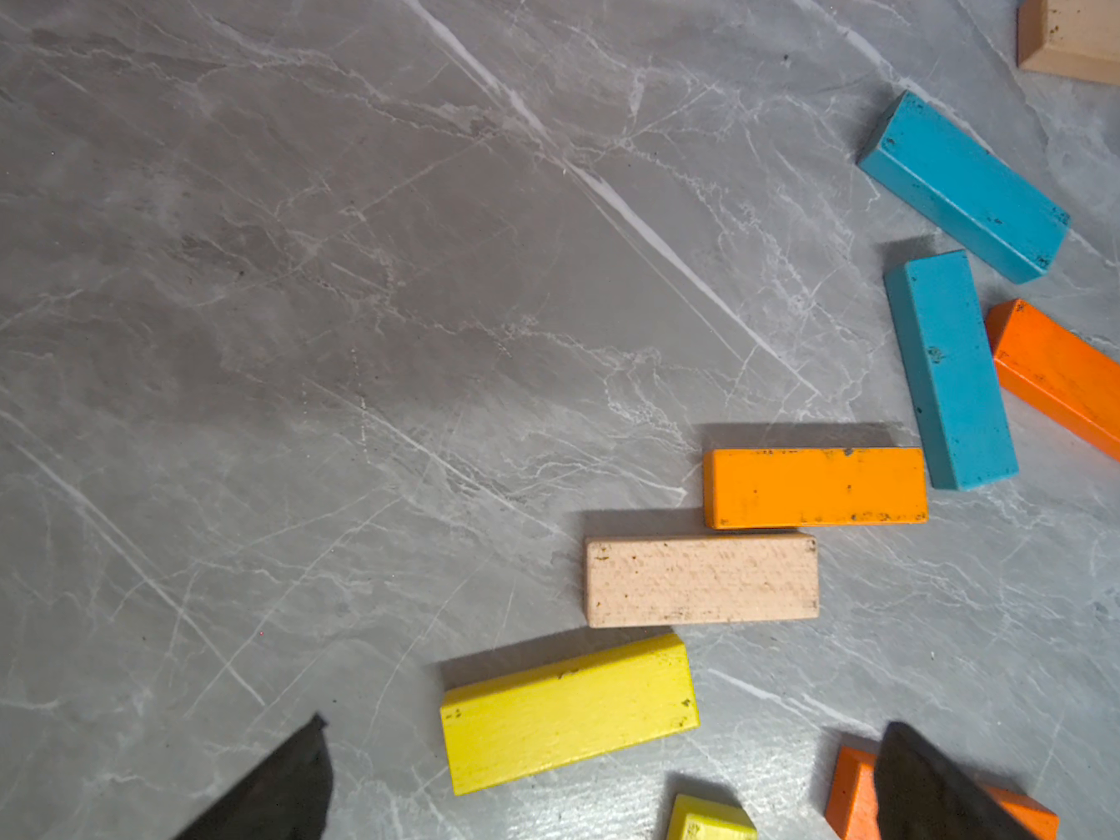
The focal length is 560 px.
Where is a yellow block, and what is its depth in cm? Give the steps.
Position in the image: (522, 723)
Endpoints: (445, 745), (691, 681)
Size in the image = sqrt((691 - 445)^2 + (745 - 681)^2) = 254 px
Physical size: about 8.7 cm
Distance from the camera = focal length * physical size / size in the image = 560 * 8.7 / 254 = 19.2 cm
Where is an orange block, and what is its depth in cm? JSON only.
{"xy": [1056, 372], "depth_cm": 23.4}
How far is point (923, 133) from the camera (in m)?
0.23
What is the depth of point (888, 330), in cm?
23.9
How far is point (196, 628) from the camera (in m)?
0.20
